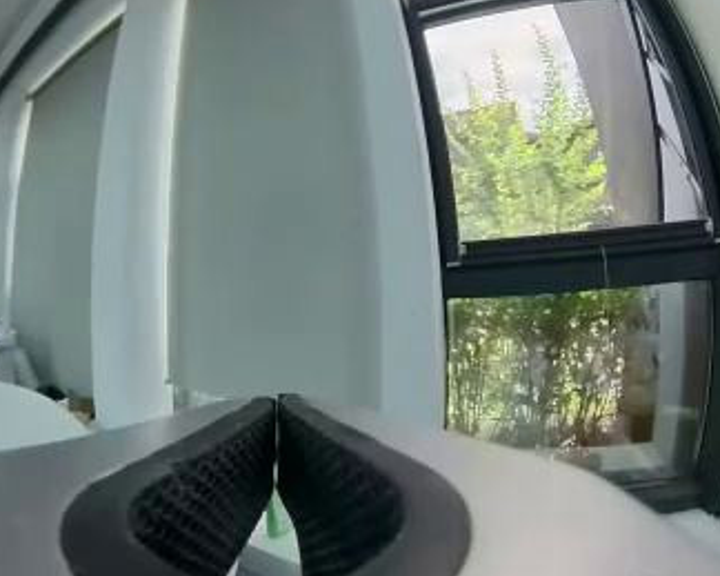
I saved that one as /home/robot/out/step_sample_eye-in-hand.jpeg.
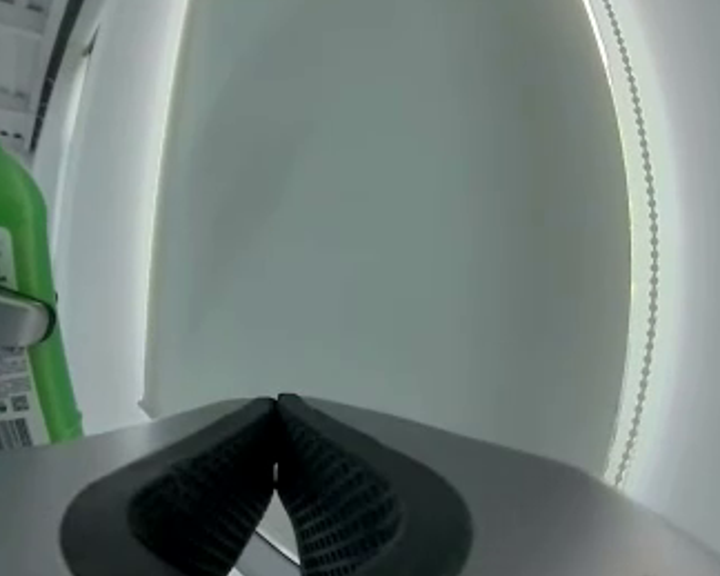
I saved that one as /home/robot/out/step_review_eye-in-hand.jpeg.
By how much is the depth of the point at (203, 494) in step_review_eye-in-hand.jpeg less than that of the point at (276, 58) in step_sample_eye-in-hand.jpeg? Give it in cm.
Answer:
82.4 cm
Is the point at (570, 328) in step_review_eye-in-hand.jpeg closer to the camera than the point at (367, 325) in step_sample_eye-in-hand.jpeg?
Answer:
yes
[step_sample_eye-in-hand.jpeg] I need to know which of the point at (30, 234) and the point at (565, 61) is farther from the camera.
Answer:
the point at (30, 234)
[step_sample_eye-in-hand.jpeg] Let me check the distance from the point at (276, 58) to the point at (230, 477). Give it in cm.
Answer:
roughly 115.2 cm
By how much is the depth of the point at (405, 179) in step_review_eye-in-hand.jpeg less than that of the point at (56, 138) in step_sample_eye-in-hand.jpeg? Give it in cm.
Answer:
105.5 cm
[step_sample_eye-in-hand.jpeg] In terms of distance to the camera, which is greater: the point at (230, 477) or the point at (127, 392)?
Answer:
the point at (127, 392)
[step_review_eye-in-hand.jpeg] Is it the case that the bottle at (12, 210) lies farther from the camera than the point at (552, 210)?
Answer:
no
